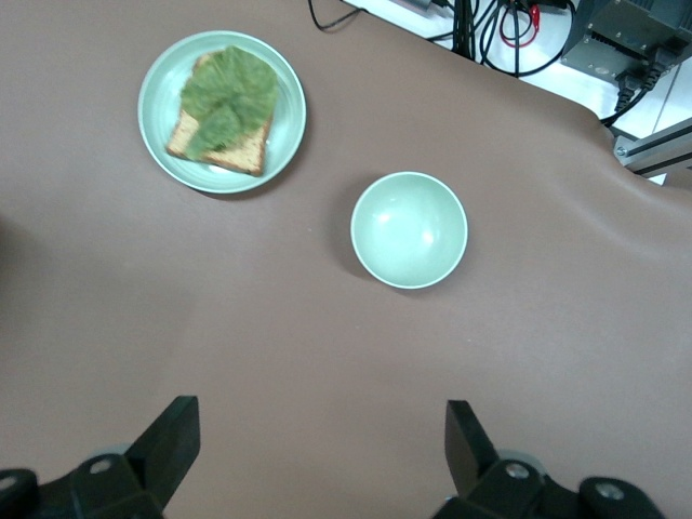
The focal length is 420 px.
- depth to point [358, 332]: 52.7 centimetres
- depth of point [355, 45]: 54.1 centimetres
- point [359, 364] depth from viewpoint: 52.6 centimetres
